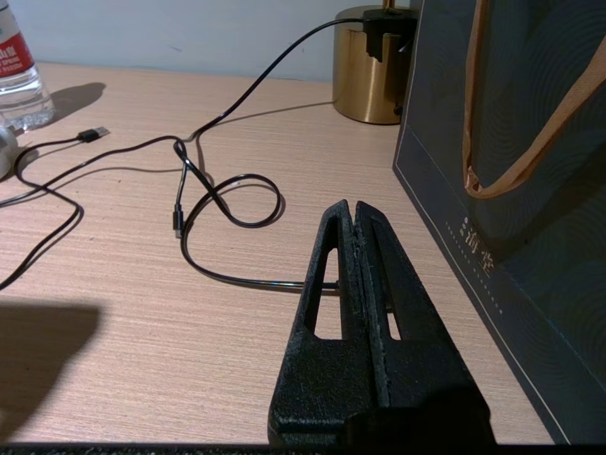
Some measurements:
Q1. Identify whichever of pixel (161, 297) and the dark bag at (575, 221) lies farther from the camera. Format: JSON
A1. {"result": "pixel (161, 297)"}

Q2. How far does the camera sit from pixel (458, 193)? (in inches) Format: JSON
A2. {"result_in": 11.8}

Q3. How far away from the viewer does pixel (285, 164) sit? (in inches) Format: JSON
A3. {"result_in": 17.2}

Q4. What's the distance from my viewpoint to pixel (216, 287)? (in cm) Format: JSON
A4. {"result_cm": 31.4}

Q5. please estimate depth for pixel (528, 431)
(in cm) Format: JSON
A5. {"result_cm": 23.7}

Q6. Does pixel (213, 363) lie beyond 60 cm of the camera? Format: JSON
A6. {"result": false}

